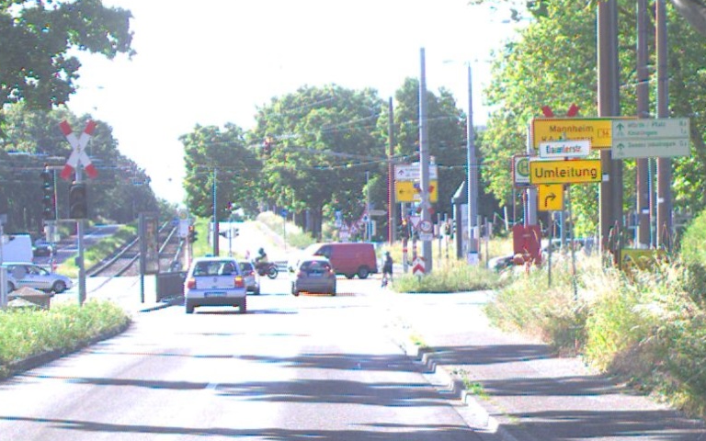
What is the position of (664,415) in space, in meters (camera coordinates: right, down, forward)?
(2.58, 1.61, 26.07)

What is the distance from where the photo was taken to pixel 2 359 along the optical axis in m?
38.3

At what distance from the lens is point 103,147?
218 ft

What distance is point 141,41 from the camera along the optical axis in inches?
2109

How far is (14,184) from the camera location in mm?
53041

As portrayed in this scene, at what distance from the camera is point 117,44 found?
171 ft

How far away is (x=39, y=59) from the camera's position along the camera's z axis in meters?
50.9

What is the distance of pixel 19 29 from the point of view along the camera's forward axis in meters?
50.7

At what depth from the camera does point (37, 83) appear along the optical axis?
5233cm

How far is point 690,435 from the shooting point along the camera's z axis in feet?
76.9
